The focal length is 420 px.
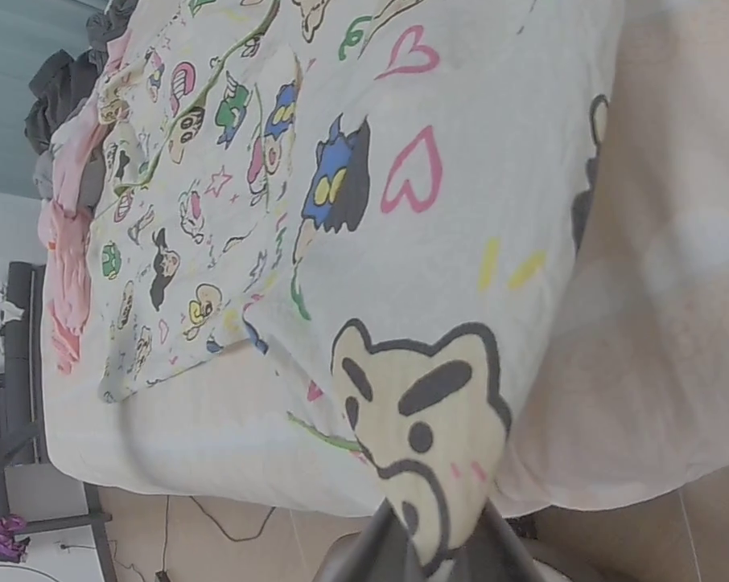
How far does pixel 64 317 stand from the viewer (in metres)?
0.614

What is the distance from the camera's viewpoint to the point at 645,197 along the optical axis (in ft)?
0.298

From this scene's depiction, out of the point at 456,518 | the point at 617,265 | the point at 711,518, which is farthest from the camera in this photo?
the point at 711,518

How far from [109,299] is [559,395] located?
0.469 metres

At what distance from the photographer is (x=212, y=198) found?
0.849ft

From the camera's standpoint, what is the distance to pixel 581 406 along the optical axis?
0.105 meters

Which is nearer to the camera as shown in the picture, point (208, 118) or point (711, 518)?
point (208, 118)

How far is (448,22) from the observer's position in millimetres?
97

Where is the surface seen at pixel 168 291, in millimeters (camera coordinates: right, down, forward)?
(-147, 2, 302)

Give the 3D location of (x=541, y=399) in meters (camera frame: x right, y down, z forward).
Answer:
(0.051, 0.032, 0.112)

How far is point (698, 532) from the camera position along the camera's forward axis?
0.353m

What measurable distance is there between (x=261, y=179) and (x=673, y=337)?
20.3 centimetres

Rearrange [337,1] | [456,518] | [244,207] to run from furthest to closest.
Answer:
[244,207] → [337,1] → [456,518]

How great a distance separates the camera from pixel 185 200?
288 mm

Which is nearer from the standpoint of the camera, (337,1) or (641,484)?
(641,484)

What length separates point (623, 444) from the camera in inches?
3.91

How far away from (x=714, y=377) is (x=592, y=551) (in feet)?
1.704

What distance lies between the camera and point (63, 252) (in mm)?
555

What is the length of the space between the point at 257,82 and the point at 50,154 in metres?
0.594

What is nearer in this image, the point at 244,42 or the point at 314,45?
the point at 314,45

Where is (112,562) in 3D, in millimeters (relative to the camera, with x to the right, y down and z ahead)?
(-1601, 1672, 2157)

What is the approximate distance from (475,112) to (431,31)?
1.31 inches

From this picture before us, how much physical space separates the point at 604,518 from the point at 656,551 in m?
0.077
